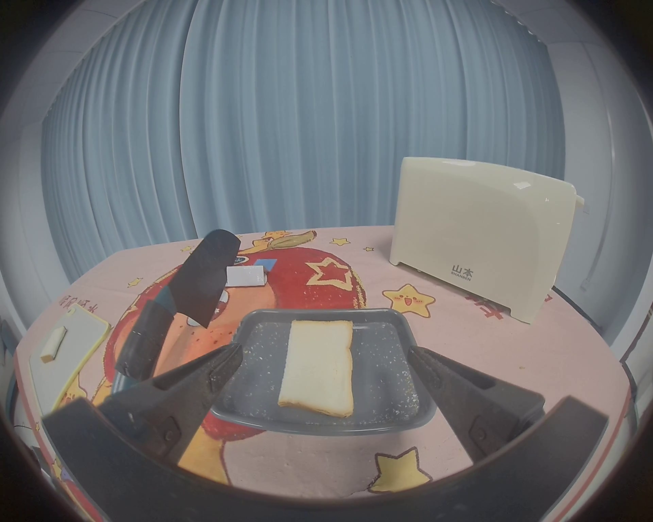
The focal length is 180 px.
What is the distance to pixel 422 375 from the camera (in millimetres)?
78

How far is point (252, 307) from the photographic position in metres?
0.194

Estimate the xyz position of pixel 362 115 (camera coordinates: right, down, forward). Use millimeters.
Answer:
(176, -711, 701)

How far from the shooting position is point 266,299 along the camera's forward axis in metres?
0.206

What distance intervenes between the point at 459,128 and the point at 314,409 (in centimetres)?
132.0

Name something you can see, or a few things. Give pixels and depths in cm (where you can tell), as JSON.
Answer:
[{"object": "teal handle", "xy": [148, 336]}, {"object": "small grey plate", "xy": [384, 371], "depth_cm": 11.4}, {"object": "cream toaster", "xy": [484, 230], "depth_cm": 15.2}]

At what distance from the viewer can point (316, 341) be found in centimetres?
13.6

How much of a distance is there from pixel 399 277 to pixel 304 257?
0.159 m

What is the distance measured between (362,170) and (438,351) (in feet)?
2.941

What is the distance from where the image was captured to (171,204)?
816 millimetres

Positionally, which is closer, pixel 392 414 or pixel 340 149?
pixel 392 414

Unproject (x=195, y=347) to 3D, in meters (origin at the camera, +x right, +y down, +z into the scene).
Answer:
(-0.127, 0.083, 0.139)

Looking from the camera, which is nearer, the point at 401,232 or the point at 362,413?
the point at 362,413

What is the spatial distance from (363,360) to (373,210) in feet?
2.963

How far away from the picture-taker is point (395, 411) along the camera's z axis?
8.7 cm

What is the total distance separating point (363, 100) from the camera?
0.664 metres

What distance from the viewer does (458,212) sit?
0.169 m
